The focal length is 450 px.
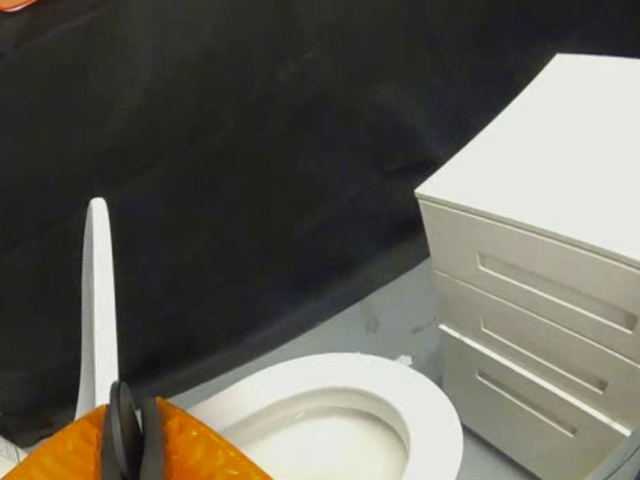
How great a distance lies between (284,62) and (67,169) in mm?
624

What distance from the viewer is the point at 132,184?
37.80 inches

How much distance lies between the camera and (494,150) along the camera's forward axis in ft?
2.165

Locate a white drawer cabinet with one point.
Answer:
(557, 317)

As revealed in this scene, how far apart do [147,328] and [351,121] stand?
90.1cm

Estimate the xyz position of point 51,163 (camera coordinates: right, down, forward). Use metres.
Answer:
(-0.570, -0.192, 0.824)

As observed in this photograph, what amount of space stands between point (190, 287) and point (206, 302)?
91mm

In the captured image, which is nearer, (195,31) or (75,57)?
(75,57)

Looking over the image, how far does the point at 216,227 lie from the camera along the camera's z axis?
1.152 metres

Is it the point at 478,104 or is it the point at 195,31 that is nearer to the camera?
the point at 195,31

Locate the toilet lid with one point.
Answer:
(97, 306)

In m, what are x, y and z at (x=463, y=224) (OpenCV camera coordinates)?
(0.213, -0.021, 0.618)

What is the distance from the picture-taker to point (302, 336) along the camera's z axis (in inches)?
62.88

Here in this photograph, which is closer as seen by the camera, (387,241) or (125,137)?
(125,137)

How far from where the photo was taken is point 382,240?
1.544 metres

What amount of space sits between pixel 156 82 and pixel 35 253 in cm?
55.2

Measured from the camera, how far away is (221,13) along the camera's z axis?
915 millimetres

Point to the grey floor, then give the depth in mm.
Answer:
(378,325), 1583 mm

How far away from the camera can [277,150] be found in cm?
115.4

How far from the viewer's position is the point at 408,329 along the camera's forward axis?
152.8 cm

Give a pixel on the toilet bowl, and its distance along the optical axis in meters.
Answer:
(408,415), 0.563 meters
